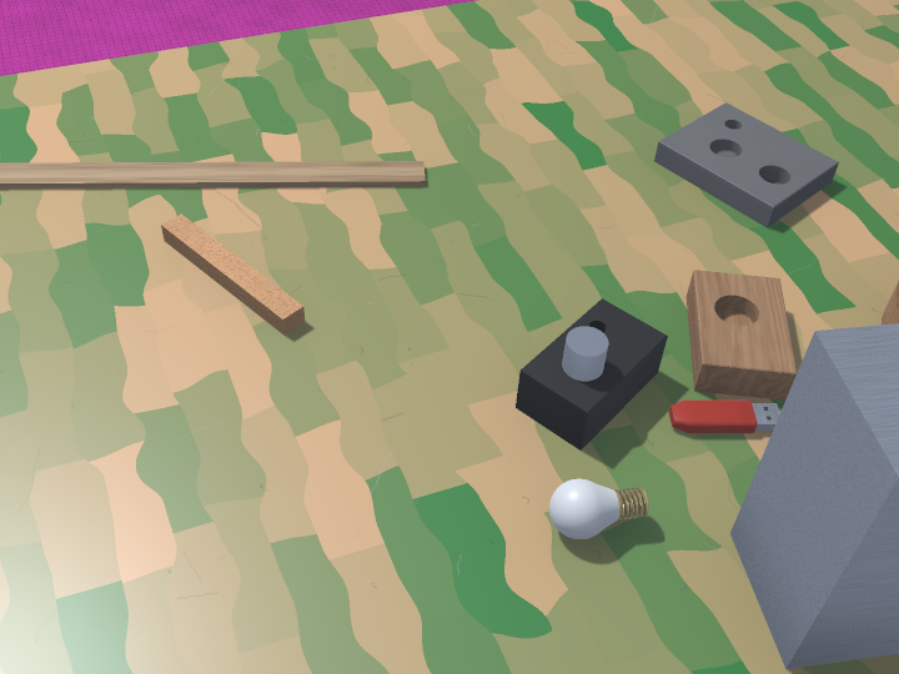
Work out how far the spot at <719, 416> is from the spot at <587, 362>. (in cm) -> 6.7 centimeters
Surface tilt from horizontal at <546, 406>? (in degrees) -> 90 deg
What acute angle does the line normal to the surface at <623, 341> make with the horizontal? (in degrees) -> 90 deg
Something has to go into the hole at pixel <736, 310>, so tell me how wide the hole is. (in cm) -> 2.1 centimeters
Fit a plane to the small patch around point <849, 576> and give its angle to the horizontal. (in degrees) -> 90 deg
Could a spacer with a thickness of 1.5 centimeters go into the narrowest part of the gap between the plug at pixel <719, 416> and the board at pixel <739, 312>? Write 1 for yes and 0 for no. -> 0
